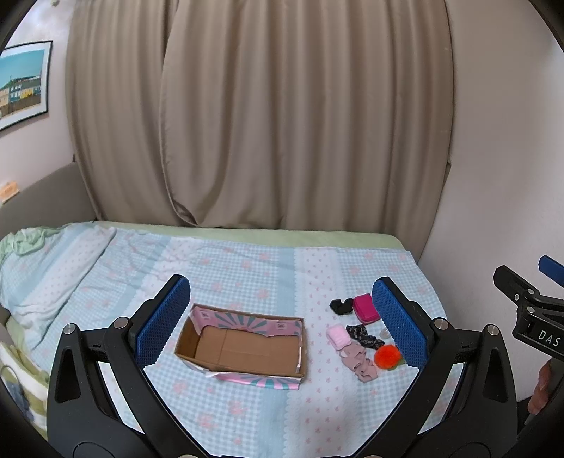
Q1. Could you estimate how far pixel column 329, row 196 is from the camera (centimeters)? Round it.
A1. 101 centimeters

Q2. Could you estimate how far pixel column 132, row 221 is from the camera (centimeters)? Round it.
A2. 112 centimeters

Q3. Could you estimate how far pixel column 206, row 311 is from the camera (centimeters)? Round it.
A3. 55 centimeters

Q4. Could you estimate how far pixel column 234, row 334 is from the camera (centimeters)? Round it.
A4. 56 centimeters

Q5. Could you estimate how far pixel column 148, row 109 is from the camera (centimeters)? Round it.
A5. 82 centimeters

